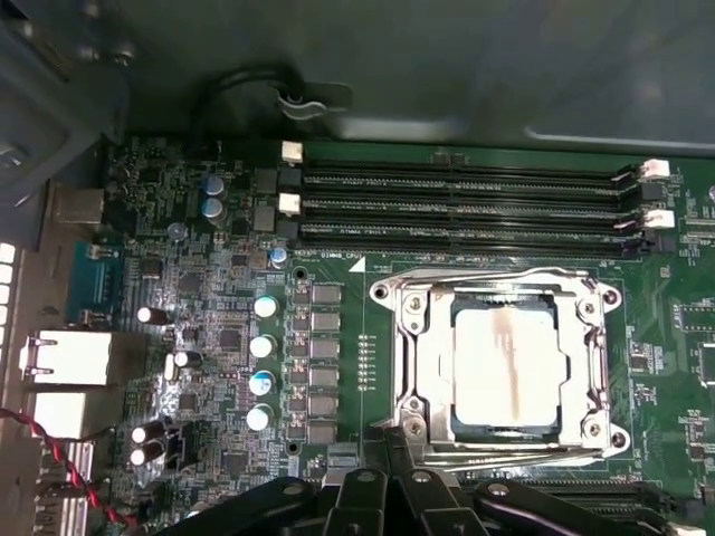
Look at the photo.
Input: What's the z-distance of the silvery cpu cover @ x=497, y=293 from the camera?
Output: 6.8 inches.
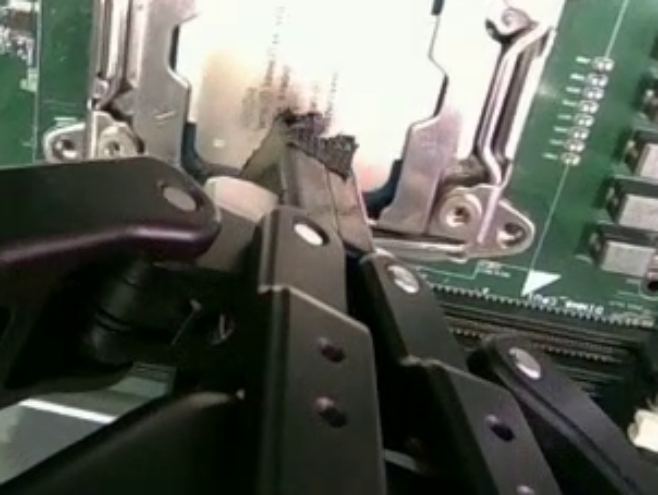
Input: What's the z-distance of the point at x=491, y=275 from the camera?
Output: 7.4 inches.
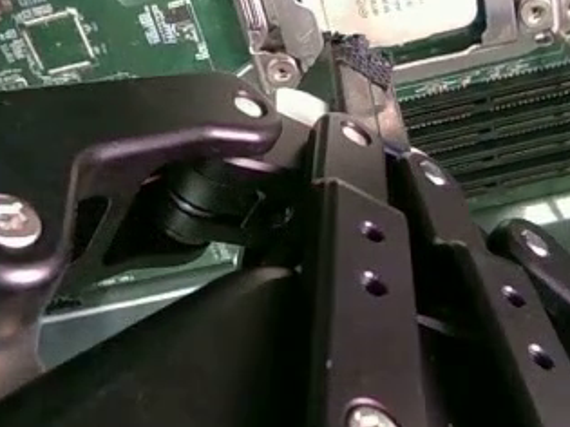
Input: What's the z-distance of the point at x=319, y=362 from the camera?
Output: 2.8 inches.
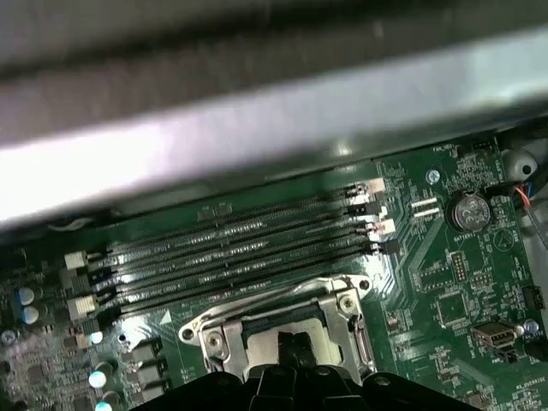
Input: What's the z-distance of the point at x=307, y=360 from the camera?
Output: 5.2 inches.
